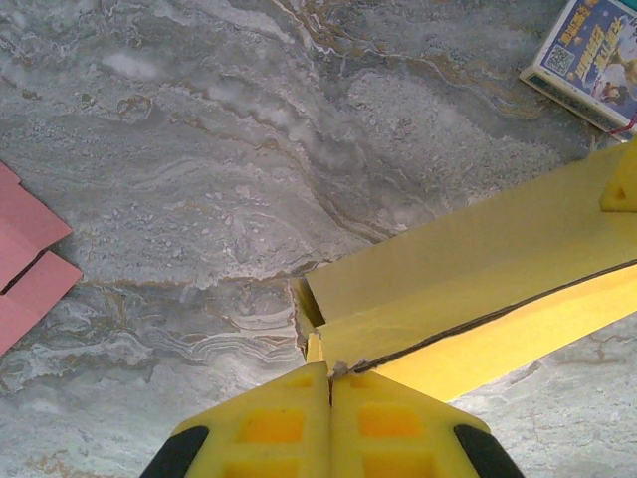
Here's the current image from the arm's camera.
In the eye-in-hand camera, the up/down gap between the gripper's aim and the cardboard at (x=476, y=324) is 0.017 metres up.
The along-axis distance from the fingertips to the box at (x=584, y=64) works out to 0.186 metres.
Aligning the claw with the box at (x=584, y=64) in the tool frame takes 0.152 metres right and 0.067 metres up.
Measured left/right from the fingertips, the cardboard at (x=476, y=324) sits 0.033 metres right.
